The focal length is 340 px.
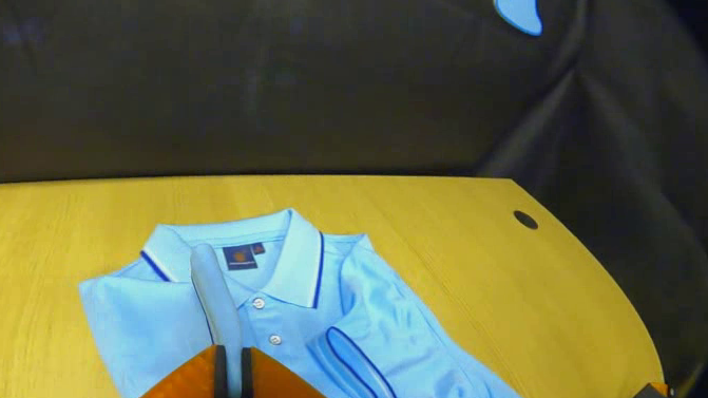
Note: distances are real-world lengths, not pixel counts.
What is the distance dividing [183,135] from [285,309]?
0.791ft

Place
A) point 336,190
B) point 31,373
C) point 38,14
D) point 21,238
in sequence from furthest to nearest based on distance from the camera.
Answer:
point 336,190, point 21,238, point 38,14, point 31,373

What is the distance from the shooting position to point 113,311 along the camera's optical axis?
0.176 m

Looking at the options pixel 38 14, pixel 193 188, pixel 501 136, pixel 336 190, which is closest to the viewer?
pixel 38 14

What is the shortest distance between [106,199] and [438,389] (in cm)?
38.8

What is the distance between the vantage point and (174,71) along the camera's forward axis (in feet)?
0.917

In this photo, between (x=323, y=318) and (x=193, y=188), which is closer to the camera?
(x=323, y=318)

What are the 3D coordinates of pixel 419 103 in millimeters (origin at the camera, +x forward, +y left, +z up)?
(462, -101, 150)

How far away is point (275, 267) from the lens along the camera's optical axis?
0.912 feet

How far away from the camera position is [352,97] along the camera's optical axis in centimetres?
40.5

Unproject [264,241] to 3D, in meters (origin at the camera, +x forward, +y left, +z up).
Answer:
(0.315, 0.086, -0.046)

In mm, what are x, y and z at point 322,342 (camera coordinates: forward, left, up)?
(215, 16, -112)

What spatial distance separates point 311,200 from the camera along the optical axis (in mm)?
414

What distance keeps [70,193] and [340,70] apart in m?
0.357

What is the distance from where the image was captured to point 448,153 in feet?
1.866

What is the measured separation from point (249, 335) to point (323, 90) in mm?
306

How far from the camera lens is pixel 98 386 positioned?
0.438ft

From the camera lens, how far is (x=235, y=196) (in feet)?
1.238

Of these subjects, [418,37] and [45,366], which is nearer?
[45,366]

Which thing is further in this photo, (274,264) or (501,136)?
(501,136)

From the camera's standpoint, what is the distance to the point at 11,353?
4.49 inches

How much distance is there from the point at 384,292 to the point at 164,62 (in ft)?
1.033

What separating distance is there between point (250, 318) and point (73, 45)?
326 mm
